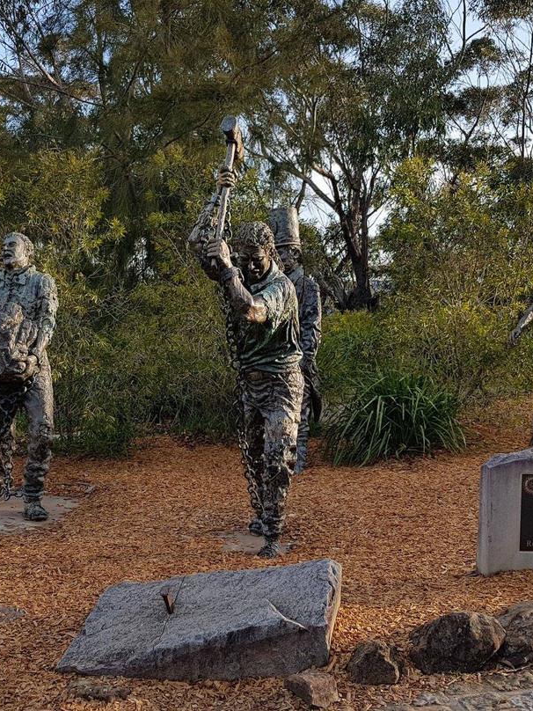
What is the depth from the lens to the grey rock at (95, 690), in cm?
321.7
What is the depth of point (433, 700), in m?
3.221
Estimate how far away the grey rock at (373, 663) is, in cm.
334.8
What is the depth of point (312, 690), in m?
3.197
